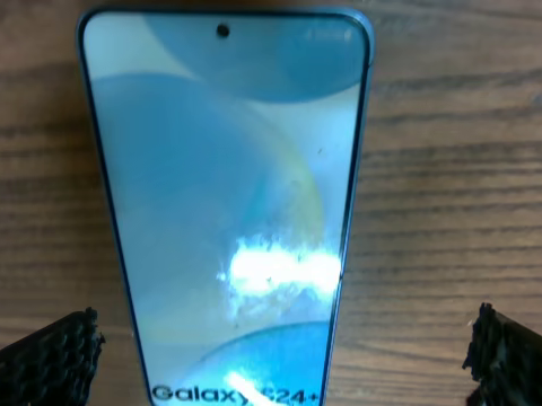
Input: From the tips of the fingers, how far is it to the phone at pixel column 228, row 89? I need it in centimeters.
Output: 6.4
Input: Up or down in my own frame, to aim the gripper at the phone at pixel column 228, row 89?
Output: up
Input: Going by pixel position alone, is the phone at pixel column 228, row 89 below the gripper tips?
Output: no
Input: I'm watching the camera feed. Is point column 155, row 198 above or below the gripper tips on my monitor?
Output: above
